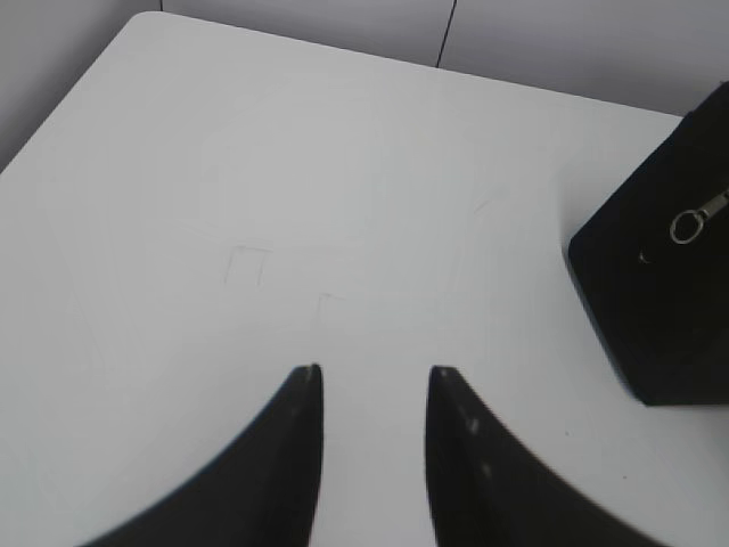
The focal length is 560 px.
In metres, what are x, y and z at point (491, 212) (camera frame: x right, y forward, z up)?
(0.105, 0.474, 0.038)

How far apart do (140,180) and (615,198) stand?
0.36 meters

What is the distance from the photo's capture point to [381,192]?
0.47m

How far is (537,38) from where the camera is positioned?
64.2 centimetres

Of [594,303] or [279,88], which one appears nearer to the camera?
[594,303]

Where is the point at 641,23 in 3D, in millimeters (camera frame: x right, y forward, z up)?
(300, 616, 256)

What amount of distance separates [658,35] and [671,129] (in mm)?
114

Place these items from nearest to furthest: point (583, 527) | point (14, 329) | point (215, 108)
point (583, 527), point (14, 329), point (215, 108)

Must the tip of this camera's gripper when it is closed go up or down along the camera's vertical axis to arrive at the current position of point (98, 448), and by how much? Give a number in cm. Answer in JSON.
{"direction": "down", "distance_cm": 6.9}

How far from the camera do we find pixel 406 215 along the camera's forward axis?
457mm

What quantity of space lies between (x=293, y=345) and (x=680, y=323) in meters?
0.24

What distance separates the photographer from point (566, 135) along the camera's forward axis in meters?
0.57

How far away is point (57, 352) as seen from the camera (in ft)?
1.10

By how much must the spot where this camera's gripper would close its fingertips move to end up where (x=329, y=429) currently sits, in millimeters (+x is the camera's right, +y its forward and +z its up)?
(-24, 205, -67)

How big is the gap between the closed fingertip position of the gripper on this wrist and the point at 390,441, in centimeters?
21.8

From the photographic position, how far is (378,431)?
0.33m

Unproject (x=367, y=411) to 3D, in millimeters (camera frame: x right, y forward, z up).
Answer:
(0, 336, -92)

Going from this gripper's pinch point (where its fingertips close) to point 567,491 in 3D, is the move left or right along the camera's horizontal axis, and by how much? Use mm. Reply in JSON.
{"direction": "right", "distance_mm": 25}

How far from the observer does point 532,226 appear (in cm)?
46.9

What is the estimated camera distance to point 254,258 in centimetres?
40.4

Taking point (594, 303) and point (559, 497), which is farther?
point (594, 303)

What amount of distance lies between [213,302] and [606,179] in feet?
1.22

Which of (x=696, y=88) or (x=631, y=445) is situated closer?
(x=631, y=445)

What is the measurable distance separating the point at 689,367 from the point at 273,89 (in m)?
0.43

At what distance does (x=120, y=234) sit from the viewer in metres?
0.40

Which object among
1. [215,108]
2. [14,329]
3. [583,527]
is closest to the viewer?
[583,527]

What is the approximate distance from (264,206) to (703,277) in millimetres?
303
